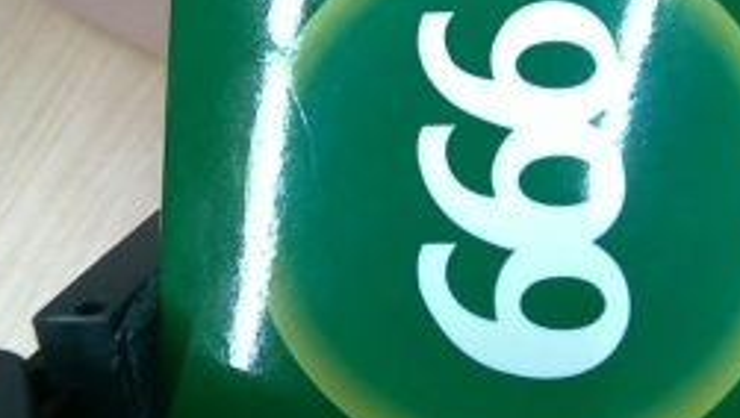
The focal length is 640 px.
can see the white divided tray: No
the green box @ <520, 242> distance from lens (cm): 7.1
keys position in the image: Can't see any keys
